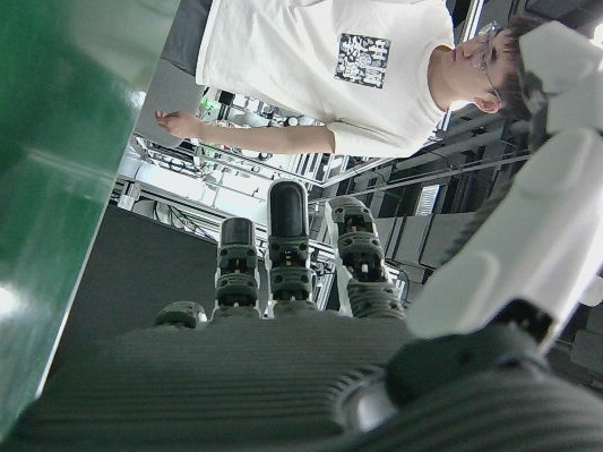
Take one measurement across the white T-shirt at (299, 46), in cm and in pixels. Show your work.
Actual size ~ 48.1 cm
Opposite edges: (204, 34), (427, 64)
Size in pixels = sqrt((427 - 204)**2 + (64 - 34)**2) = 225 px
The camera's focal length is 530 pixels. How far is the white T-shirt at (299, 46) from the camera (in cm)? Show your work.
Distance from the camera = focal length * actual size / size in pixels = 530 * 48.1 / 225 = 113.3 cm
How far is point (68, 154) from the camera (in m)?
0.15
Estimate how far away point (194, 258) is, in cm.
56.2
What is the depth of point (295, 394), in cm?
7.0
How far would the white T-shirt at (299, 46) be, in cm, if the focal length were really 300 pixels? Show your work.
Distance from the camera = focal length * actual size / size in pixels = 300 * 48.1 / 225 = 64.1 cm
